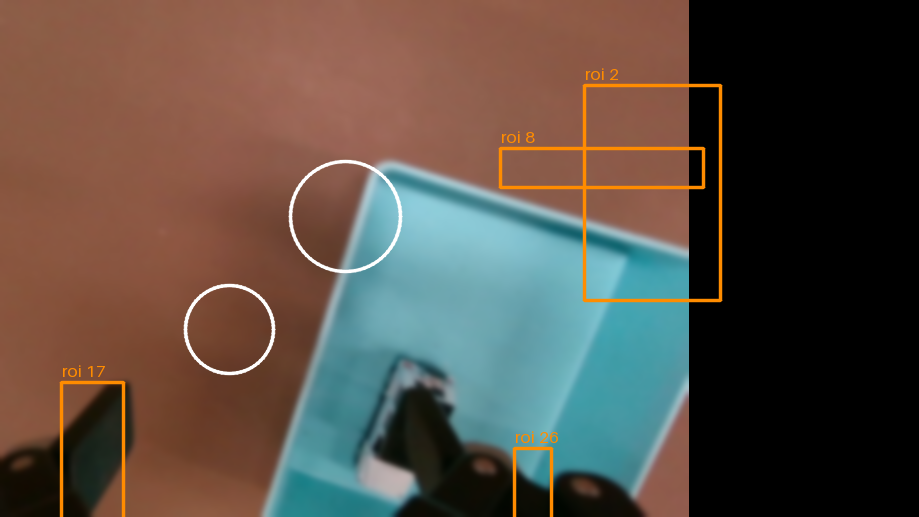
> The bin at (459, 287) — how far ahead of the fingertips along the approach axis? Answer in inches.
9.6 in
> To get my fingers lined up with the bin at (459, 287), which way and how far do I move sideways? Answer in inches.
5.9 in right
